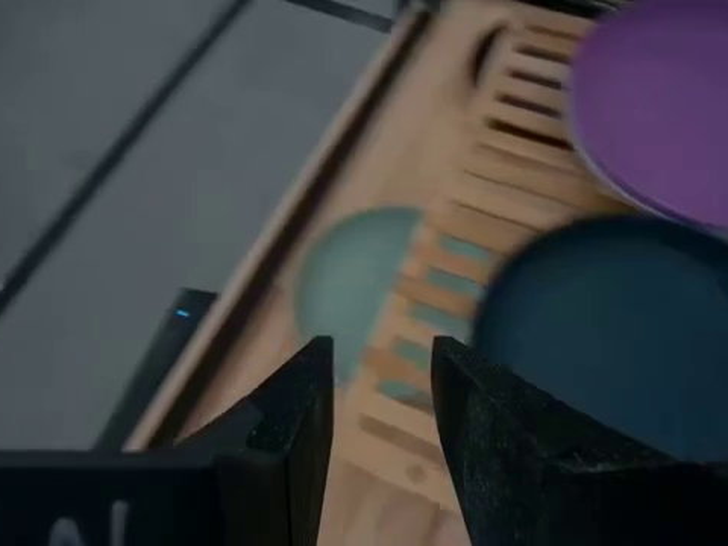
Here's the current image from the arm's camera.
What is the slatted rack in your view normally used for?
It is normally used for holding dishes upright, often while they dry.

What's the depth of the mint green plate @ (366,281) in this frame?
49.9cm

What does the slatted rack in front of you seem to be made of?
Light-coloured wood

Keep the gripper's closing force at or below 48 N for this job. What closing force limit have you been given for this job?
48 N

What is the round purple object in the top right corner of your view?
It looks like a purple plate.

